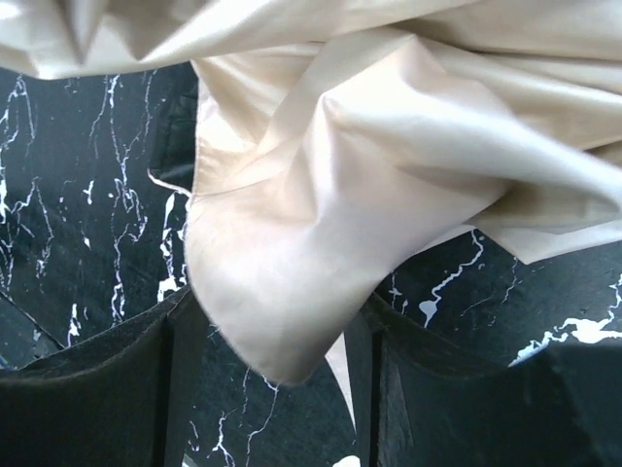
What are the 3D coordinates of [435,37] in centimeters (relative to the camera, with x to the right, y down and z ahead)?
(3.0, -4.8, 10.4)

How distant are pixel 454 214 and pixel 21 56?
0.310 feet

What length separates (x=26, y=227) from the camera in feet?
0.985

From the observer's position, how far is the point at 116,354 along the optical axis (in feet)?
0.255

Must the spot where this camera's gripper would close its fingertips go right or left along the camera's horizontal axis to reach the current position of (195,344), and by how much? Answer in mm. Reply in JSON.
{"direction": "left", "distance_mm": 22}

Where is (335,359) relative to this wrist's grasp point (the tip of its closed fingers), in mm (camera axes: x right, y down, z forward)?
(25, 40, 50)

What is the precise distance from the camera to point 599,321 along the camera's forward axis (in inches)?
5.94

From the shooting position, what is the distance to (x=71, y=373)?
6.4 centimetres

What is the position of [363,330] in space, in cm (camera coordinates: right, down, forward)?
(1.3, 2.3, 10.2)

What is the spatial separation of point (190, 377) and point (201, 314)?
0.070 feet

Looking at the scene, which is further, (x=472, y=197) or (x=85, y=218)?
(x=85, y=218)

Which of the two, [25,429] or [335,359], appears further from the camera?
[335,359]

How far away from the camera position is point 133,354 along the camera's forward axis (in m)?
0.079

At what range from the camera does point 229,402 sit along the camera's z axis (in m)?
0.241

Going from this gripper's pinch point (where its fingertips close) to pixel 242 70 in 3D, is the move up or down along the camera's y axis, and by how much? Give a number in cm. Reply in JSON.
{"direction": "up", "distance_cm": 7.0}

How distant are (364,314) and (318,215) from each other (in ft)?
0.118

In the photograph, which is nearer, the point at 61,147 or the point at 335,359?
the point at 335,359

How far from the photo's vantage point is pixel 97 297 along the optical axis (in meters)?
0.278

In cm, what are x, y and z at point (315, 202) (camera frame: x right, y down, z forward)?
(0.1, -0.6, 8.3)

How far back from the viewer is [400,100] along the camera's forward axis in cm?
8.0

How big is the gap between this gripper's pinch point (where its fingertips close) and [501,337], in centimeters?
9.2

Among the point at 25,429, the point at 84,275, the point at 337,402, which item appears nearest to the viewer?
the point at 25,429

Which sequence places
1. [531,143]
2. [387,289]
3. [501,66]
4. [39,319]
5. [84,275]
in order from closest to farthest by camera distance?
[531,143] < [501,66] < [387,289] < [84,275] < [39,319]

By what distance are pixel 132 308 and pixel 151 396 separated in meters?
0.197

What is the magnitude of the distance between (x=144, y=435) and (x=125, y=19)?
0.085m

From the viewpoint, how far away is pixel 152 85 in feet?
0.726
